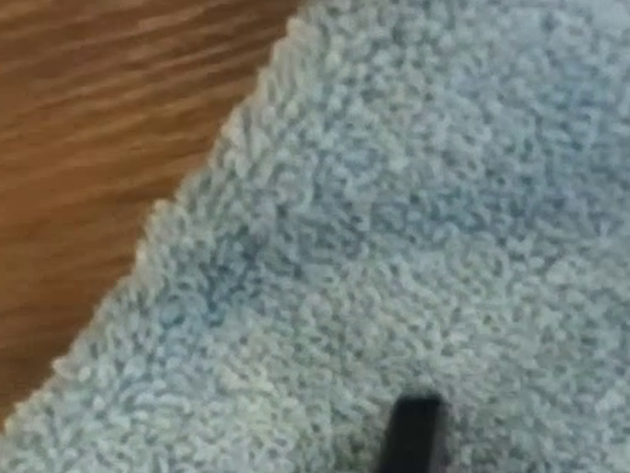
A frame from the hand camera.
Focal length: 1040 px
- more remote of pixel x=26, y=212 and pixel x=263, y=174: Pixel x=26, y=212
- pixel x=51, y=460 z distance from camera: 18 cm
- dist pixel x=21, y=303 to pixel x=263, y=174: 6 cm
- pixel x=21, y=303 vs pixel x=518, y=219 closest: Pixel x=518, y=219
